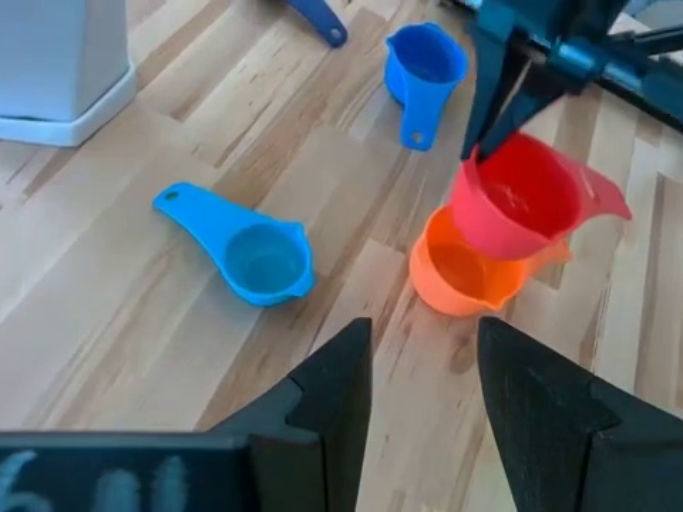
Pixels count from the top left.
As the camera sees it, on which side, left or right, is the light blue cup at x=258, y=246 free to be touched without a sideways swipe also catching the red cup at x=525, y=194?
left
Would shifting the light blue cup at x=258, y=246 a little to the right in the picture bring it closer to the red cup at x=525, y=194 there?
yes
